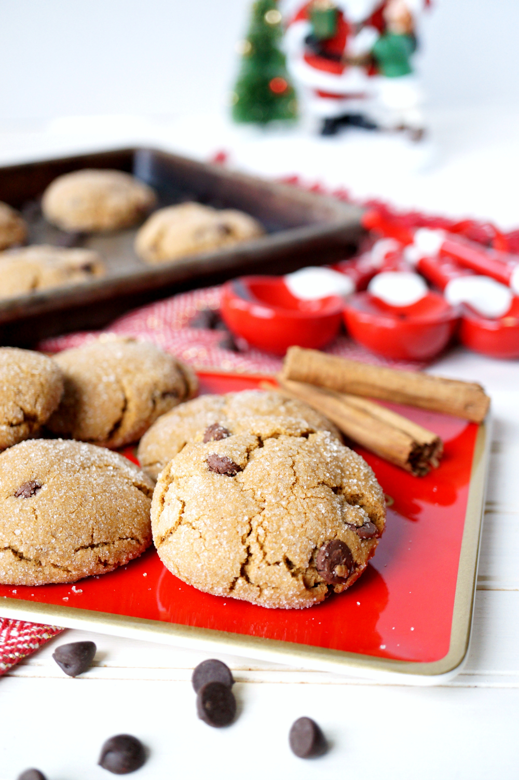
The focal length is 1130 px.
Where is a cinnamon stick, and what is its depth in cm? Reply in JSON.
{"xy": [386, 384], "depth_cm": 41.1}
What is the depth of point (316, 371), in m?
0.41
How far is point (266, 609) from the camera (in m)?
0.32
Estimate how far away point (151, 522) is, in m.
0.33
